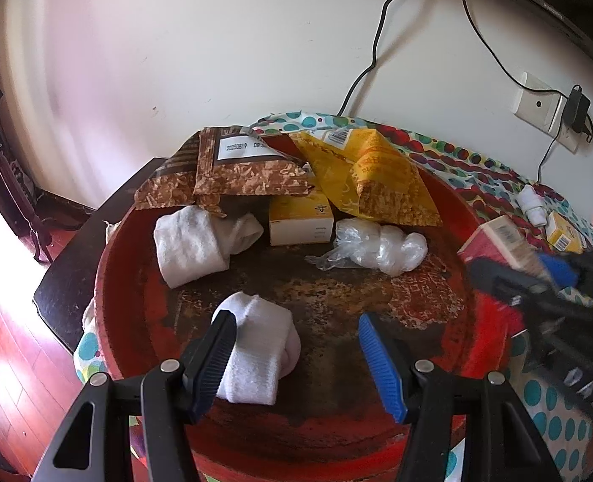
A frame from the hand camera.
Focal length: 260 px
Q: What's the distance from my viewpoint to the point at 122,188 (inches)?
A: 20.2 inches, roughly.
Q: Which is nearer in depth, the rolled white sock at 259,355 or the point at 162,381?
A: The point at 162,381, it seems.
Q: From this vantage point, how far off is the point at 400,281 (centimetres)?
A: About 19.9 centimetres.
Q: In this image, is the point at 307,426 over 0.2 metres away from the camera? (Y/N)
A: N
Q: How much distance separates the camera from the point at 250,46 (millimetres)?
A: It's roughly 358 millimetres from the lens.
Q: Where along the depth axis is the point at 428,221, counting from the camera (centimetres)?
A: The point at 428,221 sits about 19.5 centimetres away.
